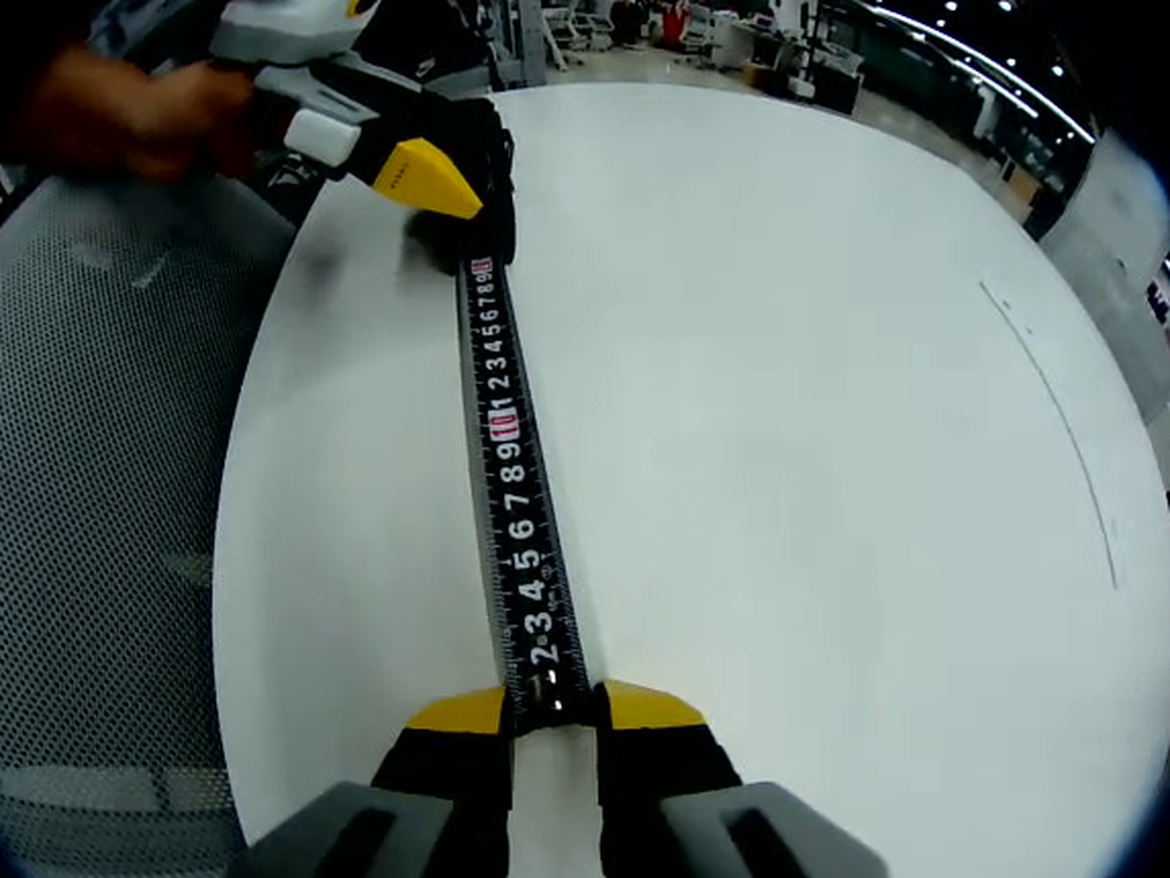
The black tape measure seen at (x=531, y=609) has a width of 24 millimetres.
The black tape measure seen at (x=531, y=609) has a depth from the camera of 125 millimetres.
